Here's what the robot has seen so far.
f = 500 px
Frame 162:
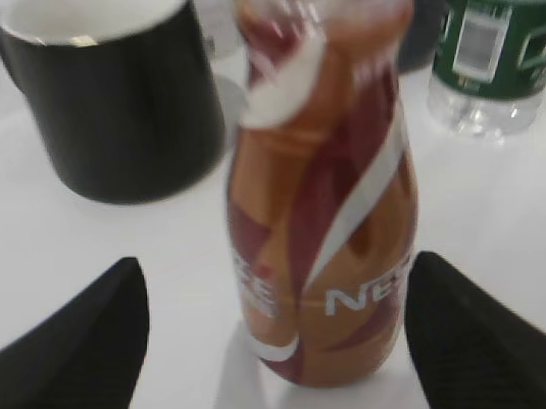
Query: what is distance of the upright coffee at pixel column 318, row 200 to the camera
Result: about 11.2 centimetres
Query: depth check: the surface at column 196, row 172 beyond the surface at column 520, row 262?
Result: yes
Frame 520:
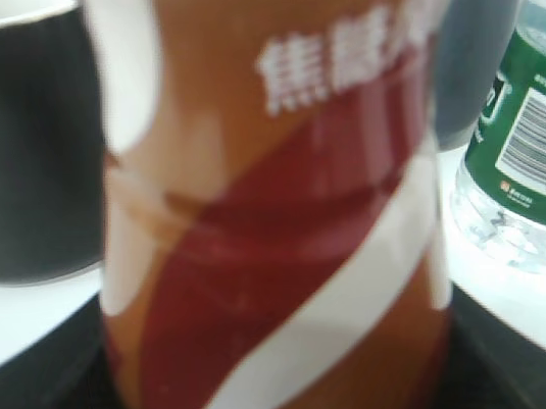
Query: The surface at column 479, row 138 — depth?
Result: about 16.5 centimetres
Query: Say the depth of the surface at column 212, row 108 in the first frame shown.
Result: about 24.6 centimetres
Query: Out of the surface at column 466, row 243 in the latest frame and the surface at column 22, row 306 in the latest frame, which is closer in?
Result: the surface at column 22, row 306 in the latest frame
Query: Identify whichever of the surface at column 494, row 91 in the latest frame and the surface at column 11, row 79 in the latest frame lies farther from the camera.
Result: the surface at column 494, row 91 in the latest frame
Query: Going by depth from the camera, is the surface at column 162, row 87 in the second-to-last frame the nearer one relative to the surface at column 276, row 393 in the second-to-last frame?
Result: no
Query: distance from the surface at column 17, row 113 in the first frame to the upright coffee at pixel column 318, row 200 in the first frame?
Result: about 25.1 centimetres
